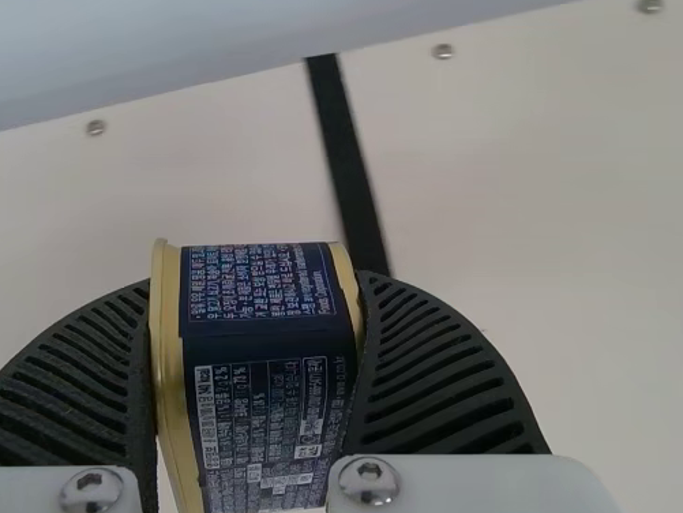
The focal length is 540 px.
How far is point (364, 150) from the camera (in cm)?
34.9
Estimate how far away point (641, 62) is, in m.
0.342
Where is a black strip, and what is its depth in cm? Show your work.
Pixel: (348, 175)
Opposite edges: (330, 170), (363, 163)
Size in pixels = √((363 - 330)² + (170 - 163)²) = 34 px
Actual size ≈ 2.2 cm
Depth = focal length · actual size / size in pixels = 540 · 2.2 / 34 = 34.9 cm
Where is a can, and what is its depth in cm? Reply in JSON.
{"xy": [258, 322], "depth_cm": 10.7}
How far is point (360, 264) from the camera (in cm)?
31.9
